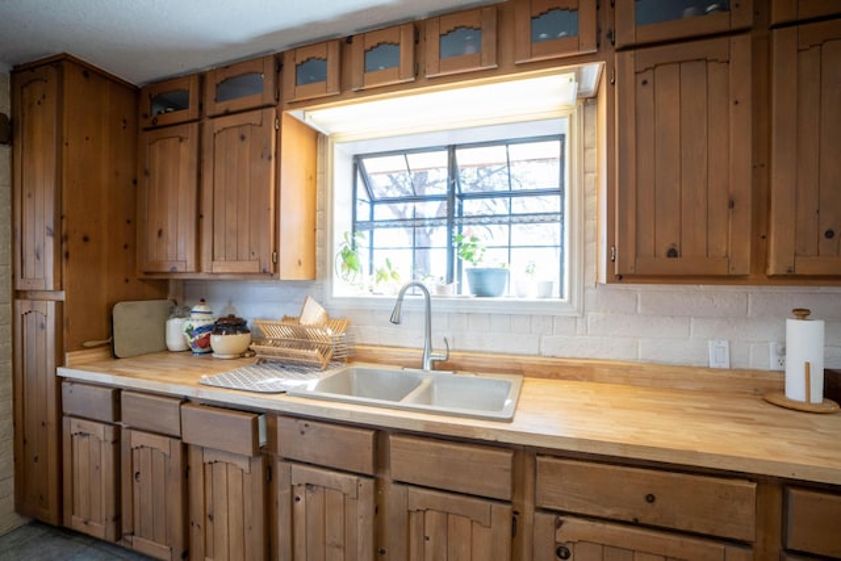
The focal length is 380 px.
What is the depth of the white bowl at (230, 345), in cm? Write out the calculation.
Endpoints: (210, 343), (251, 342)
Physical size: about 22.0 cm
Size in the image = sqrt((251 - 210)^2 + (343 - 342)^2) = 41 px
Distance = focal length * physical size / size in the image = 380 * 22.0 / 41 = 203.9 cm
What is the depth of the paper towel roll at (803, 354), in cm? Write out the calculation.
Endpoints: (805, 319), (803, 402)
Physical size: about 27.7 cm
Size in the image = sqrt((805 - 803)^2 + (402 - 319)^2) = 83 px
Distance = focal length * physical size / size in the image = 380 * 27.7 / 83 = 126.8 cm
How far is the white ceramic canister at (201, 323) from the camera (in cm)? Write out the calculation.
Endpoints: (202, 298), (196, 354)
Physical size: about 31.5 cm
Size in the image = sqrt((202 - 196)^2 + (354 - 298)^2) = 56 px
Distance = focal length * physical size / size in the image = 380 * 31.5 / 56 = 213.8 cm
